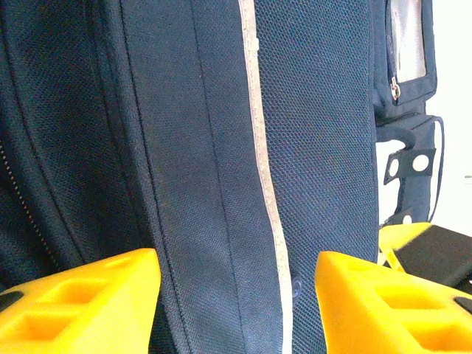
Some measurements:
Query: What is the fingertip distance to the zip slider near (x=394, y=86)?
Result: The gap is 0.207 meters.
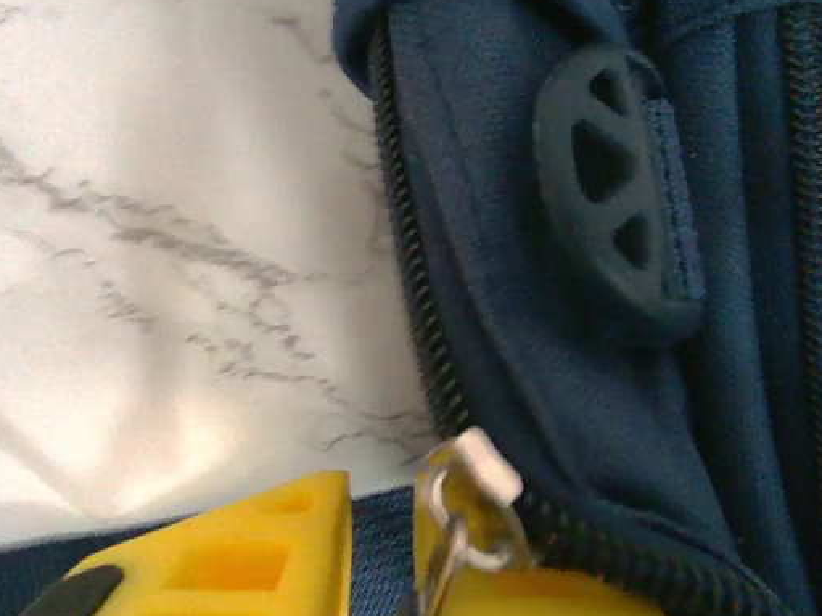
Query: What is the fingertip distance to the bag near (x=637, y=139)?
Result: The gap is 0.067 meters.
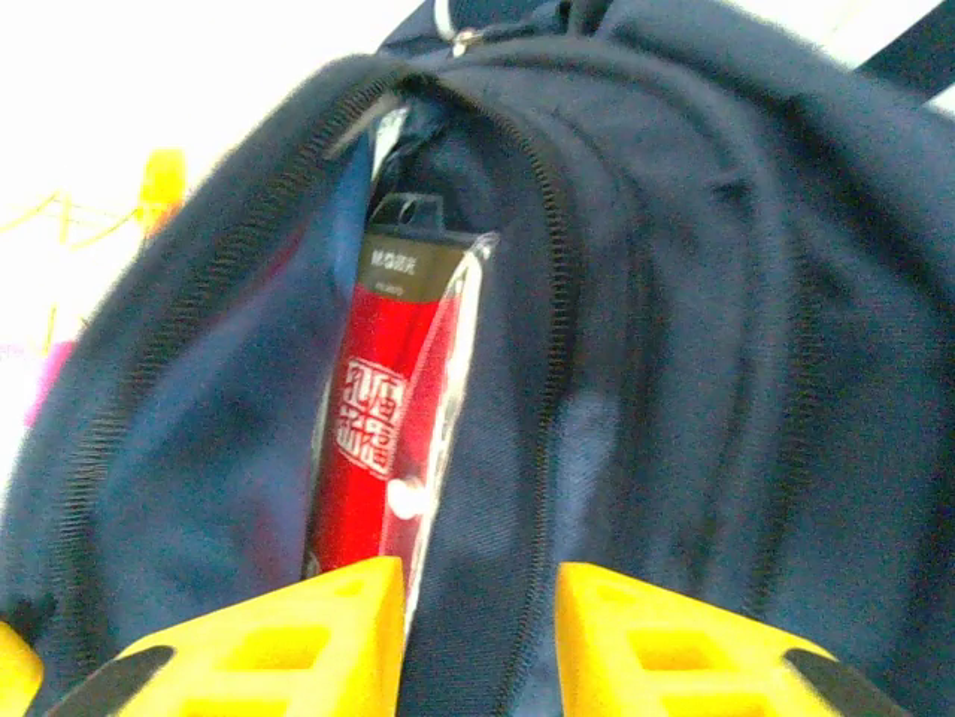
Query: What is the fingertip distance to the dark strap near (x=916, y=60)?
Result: The gap is 0.218 meters.
